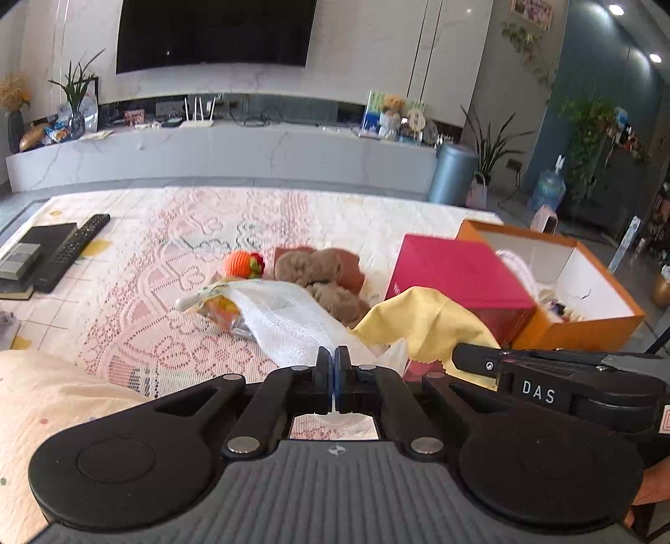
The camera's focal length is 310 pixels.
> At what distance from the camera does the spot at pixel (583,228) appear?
Measured from the camera, the spot at pixel (583,228) is 90in away.
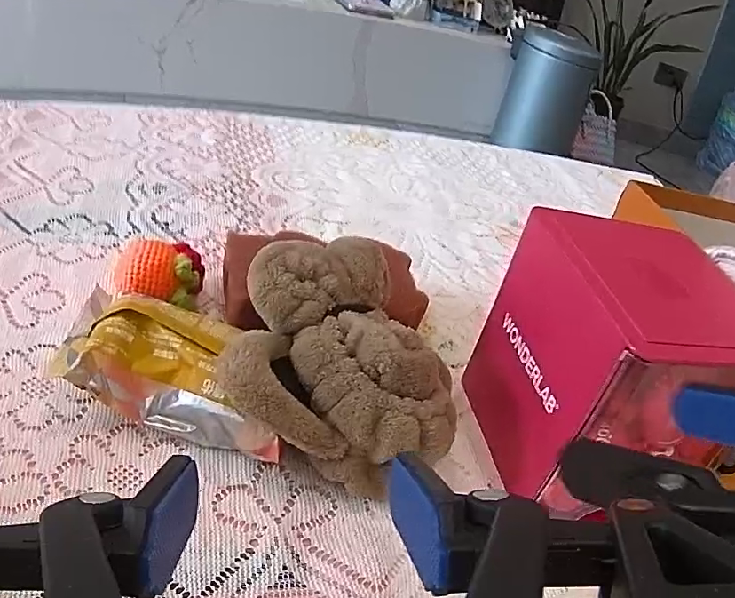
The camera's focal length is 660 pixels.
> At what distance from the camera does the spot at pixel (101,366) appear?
Measured from the camera, the spot at pixel (101,366) is 11in away.
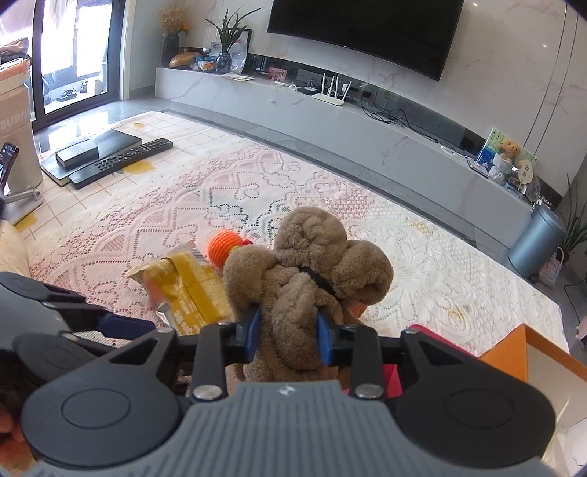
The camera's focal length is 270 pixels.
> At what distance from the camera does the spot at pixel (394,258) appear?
Measured from the camera, the spot at pixel (394,258) is 15in away.
